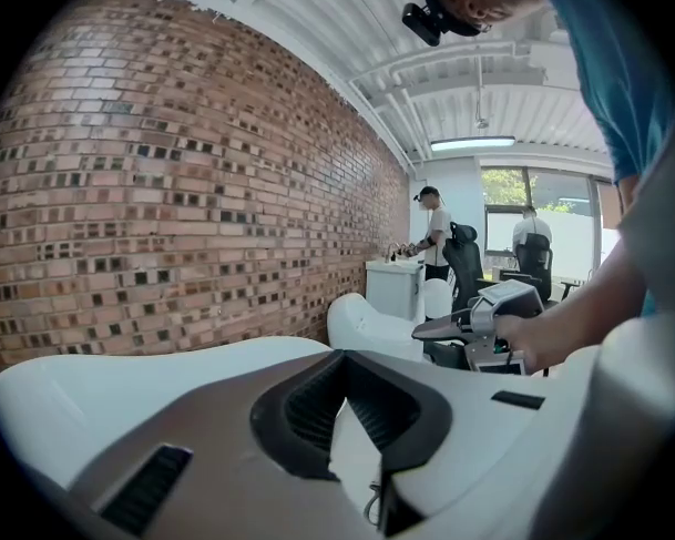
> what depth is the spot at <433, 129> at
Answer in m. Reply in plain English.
It's about 1.96 meters away.
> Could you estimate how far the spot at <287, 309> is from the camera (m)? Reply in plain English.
Maybe 1.02 meters.
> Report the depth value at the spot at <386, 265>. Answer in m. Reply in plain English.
About 1.66 meters.
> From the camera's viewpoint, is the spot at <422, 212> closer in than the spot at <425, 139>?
Nope
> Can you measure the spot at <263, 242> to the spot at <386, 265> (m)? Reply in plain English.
Just about 1.22 meters.
